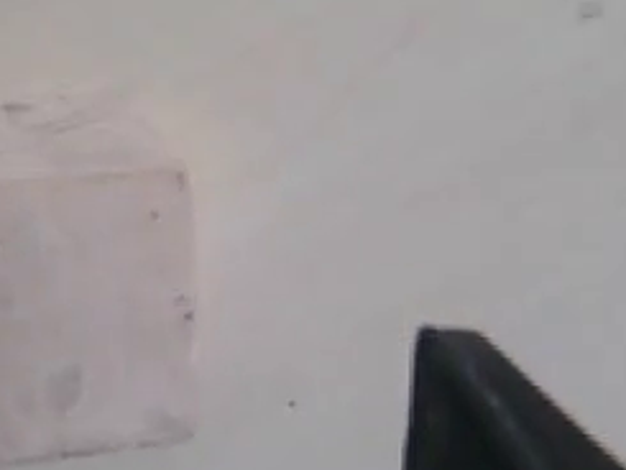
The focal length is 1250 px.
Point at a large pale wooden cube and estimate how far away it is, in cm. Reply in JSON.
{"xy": [44, 218], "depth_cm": 16.0}
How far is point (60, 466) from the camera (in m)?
0.211
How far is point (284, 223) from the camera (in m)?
0.211
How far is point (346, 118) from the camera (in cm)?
21.0
